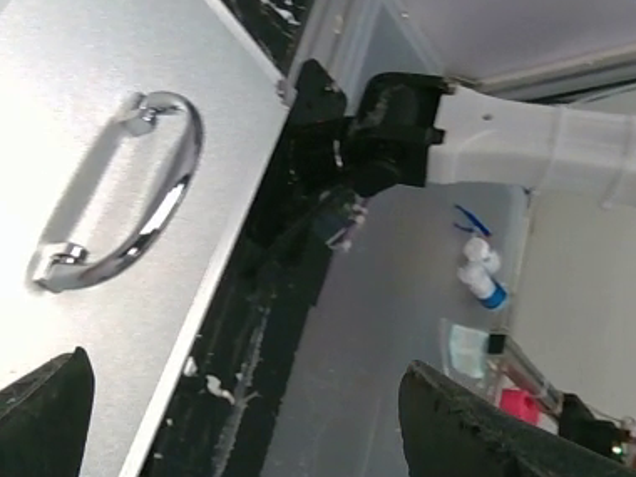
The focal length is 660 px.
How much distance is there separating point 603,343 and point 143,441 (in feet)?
7.517

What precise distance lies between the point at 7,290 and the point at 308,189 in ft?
1.311

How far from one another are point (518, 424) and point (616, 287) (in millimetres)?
2514

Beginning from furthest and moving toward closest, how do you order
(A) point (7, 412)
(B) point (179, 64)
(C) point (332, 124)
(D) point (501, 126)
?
(C) point (332, 124) → (D) point (501, 126) → (B) point (179, 64) → (A) point (7, 412)

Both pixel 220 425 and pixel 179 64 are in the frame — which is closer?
pixel 179 64

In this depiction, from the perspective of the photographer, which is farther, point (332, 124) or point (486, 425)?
point (332, 124)

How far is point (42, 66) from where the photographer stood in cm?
25.2

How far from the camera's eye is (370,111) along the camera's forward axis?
54.2 cm

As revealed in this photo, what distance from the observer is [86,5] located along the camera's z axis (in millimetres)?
270

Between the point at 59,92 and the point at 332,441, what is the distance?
48.3cm

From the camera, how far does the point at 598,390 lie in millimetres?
2216

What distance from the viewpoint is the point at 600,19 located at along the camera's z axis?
77.8 centimetres

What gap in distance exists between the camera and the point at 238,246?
22.01 inches

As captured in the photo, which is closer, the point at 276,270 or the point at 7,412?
the point at 7,412

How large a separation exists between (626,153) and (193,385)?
0.362 metres

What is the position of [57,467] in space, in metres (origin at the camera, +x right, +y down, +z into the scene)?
(-0.049, 0.043, 0.117)

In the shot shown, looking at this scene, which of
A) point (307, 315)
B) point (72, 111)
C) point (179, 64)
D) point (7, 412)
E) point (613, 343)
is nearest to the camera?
point (7, 412)

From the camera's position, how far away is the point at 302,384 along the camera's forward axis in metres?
0.615

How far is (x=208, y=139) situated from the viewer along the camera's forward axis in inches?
12.59

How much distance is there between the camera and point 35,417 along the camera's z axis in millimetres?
106

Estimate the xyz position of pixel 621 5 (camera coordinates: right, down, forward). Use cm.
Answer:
(32.4, -24.9, 75.7)

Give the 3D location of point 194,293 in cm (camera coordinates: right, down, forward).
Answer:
(-5.8, 2.6, 30.5)

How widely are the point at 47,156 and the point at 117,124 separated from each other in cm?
3.8
